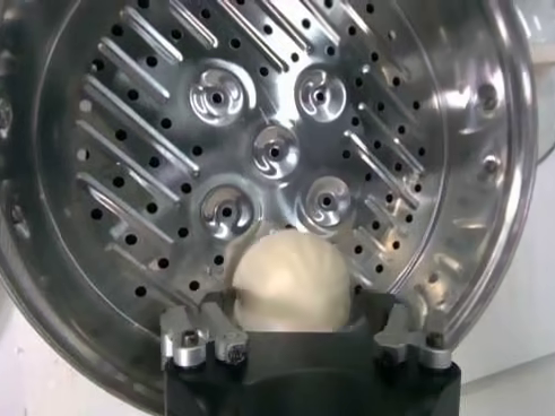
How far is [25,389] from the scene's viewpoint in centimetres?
35.6

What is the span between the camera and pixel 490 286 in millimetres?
250

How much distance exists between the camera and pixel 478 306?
0.857ft

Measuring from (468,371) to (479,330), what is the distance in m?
0.06

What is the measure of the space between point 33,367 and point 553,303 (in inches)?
28.30

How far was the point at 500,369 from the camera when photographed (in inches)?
21.53

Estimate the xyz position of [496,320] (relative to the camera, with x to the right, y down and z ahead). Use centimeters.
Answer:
(33.0, 16.9, 54.7)

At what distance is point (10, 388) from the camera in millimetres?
352

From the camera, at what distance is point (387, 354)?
0.486 feet

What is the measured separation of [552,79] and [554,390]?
1.338ft

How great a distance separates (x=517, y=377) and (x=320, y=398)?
544 mm

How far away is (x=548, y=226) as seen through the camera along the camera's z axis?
57.1 centimetres

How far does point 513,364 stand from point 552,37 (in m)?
0.46

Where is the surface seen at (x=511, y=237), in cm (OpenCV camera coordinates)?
(15.6, 2.0, 24.3)

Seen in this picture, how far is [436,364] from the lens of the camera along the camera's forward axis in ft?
0.48

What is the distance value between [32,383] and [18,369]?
19 mm

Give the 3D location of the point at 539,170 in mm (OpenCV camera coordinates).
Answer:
(402, -58, 558)

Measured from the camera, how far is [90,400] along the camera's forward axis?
374 mm
